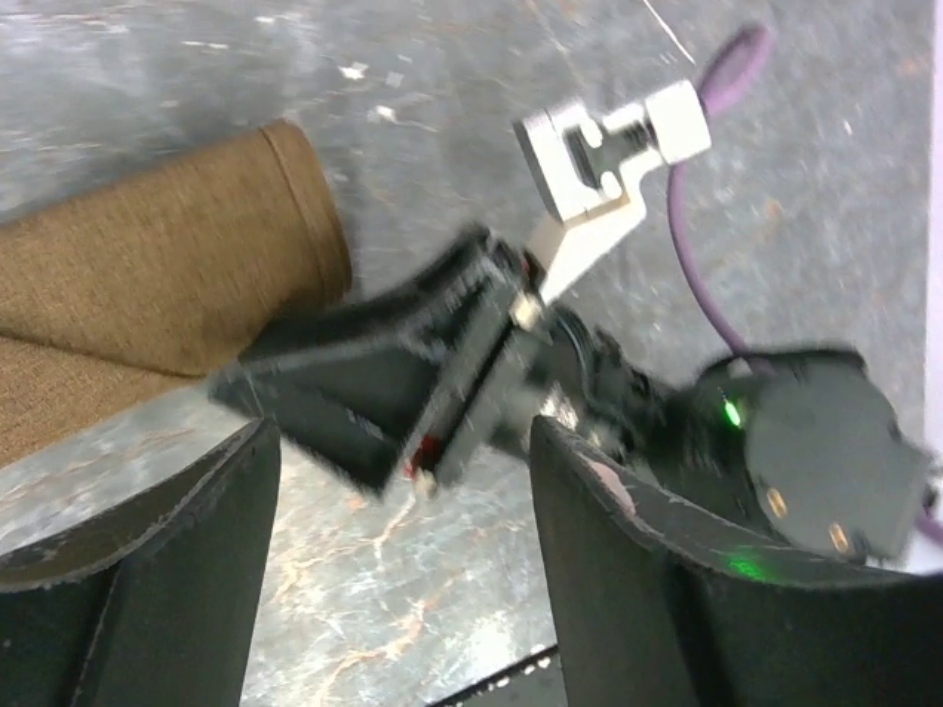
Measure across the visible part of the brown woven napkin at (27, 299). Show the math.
Real size ≈ 8.1 cm
Edges: (2, 227), (73, 432)
Size in the image = √((73 − 2)² + (432 − 227)²) = 217 px
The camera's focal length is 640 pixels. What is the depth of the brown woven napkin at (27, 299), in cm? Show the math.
Distance = focal length × real size ÷ size in the image = 640 × 8.1 ÷ 217 = 23.9 cm
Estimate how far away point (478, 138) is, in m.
0.352
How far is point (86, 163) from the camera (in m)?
0.260
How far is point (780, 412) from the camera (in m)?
0.184
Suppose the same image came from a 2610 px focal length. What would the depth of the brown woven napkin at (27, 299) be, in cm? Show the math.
Distance = focal length × real size ÷ size in the image = 2610 × 8.1 ÷ 217 = 97.4 cm
